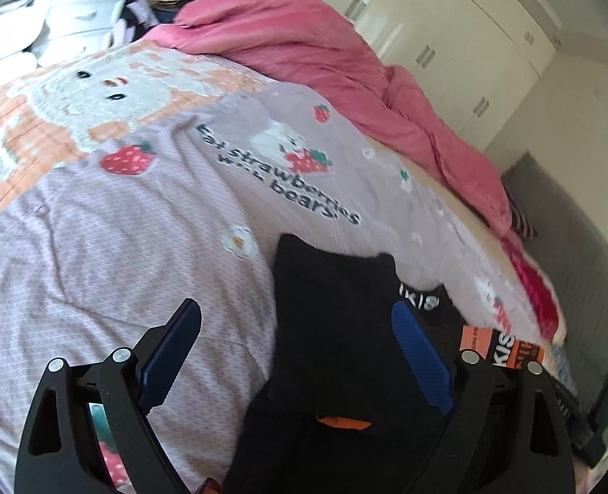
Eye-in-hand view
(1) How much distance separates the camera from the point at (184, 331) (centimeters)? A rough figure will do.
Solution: I'd say 9 centimeters.
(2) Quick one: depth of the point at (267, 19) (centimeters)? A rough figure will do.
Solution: About 53 centimeters from the camera.
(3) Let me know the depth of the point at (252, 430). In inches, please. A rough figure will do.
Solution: 5 inches, roughly.
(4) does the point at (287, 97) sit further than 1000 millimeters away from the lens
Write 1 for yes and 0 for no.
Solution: 0
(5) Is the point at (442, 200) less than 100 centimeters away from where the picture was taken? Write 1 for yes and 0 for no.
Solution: 1
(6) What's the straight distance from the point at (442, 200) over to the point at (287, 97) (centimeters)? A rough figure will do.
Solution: It comes to 51 centimeters.
